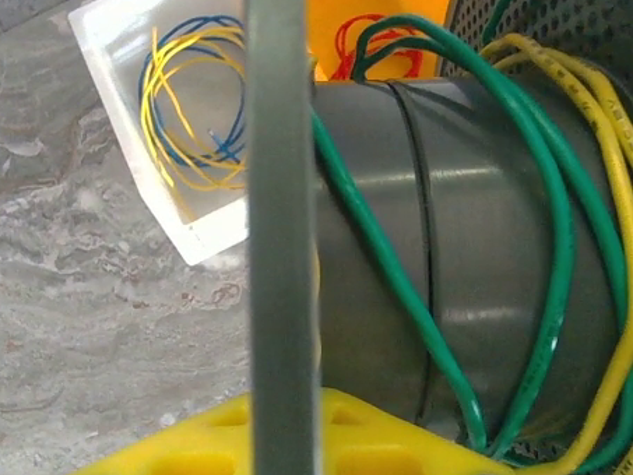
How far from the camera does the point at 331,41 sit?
1.375ft

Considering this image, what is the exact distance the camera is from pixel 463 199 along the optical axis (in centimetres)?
8.9

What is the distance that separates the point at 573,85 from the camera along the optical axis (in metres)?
0.10

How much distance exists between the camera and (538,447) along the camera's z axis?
11.2 centimetres

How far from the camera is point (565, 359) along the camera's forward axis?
3.65 inches

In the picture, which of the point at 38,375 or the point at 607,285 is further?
the point at 38,375

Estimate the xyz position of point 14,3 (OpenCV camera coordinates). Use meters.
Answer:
(-0.254, -0.197, 0.433)

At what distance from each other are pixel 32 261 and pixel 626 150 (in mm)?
403

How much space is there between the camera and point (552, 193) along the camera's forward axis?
0.287 feet

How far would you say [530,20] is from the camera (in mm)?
125

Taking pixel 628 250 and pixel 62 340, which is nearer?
pixel 628 250

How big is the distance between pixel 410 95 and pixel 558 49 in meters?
0.04

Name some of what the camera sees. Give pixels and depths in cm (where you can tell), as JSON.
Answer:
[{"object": "red cable", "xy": [358, 34]}, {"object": "white tray", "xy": [134, 32], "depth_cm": 37.8}, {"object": "spool", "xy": [477, 285], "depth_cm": 8.9}]

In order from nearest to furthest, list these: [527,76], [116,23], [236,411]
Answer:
[236,411], [527,76], [116,23]

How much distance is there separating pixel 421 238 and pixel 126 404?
343 millimetres

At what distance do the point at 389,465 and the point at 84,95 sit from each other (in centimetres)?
42.3

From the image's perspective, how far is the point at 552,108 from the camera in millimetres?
101

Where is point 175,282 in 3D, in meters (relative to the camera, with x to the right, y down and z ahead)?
(-0.102, 0.033, 0.391)
